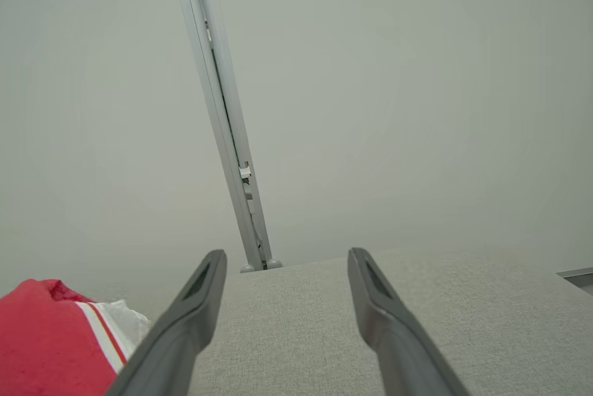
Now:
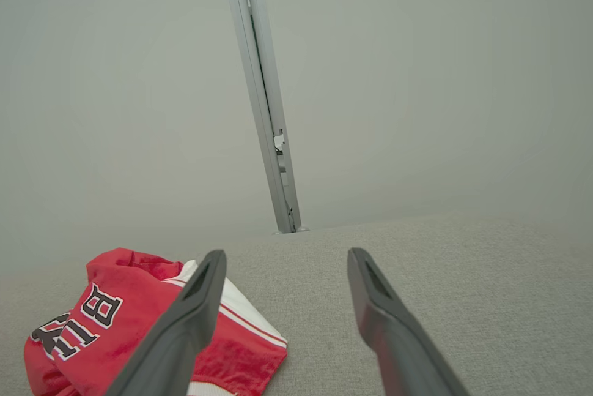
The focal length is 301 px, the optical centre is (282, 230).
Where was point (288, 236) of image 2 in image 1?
[259, 272]
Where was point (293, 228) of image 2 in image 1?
[263, 261]
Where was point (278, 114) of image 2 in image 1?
[243, 146]
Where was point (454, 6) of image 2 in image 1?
[410, 40]
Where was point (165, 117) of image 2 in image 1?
[123, 148]
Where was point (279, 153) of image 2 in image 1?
[245, 182]
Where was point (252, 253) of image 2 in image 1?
hidden
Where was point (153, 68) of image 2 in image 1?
[110, 99]
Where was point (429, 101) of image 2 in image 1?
[391, 131]
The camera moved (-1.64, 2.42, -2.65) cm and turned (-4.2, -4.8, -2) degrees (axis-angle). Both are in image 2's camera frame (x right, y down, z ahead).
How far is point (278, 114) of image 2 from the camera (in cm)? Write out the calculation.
Match in image 1: (243, 146)
Lens distortion: small
Without the rotation = (243, 146) rotated by (4.2, 4.8, 2) degrees = (271, 121)
Shift in x = 271 - 278 = -7 px, too small to triangulate
Depth ≈ 71.2 cm
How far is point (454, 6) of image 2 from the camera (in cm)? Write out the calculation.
Match in image 1: (410, 40)
Lens distortion: too large to triangulate
Depth ≈ 59.0 cm
